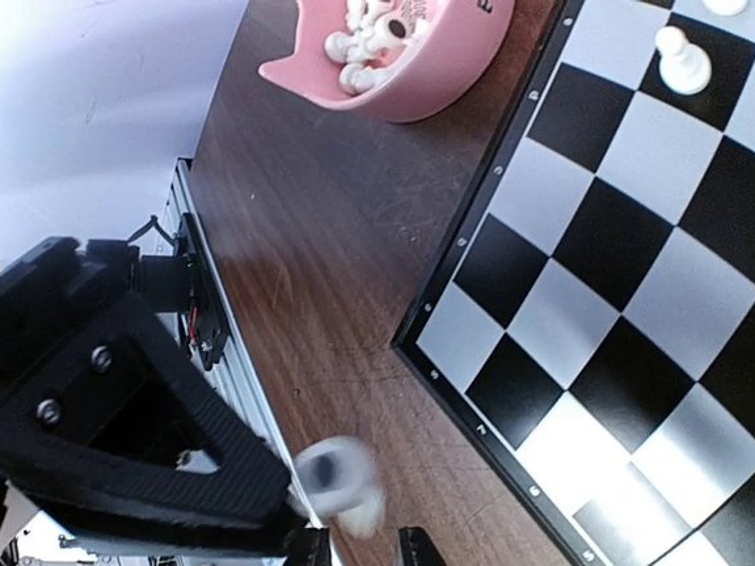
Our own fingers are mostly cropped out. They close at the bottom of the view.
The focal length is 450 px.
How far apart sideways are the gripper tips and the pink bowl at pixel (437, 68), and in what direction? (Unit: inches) About 1.3 in to the right, I think.
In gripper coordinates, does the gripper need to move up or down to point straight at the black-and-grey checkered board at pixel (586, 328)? It's up in the gripper's frame.
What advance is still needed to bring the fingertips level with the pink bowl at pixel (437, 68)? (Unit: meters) Close to 0.129 m.
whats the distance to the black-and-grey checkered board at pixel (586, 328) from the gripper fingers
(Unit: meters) 0.095 m in a straight line.
